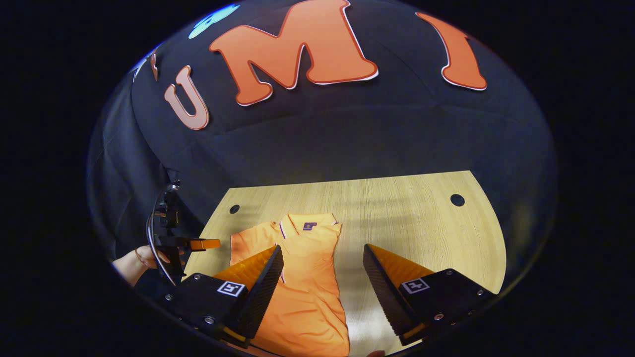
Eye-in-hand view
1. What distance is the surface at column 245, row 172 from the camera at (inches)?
25.4 inches.
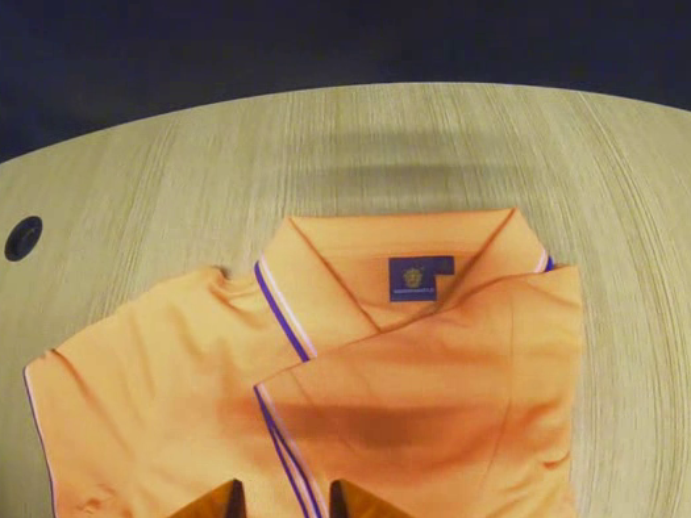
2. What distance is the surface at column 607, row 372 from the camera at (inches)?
8.7 inches.
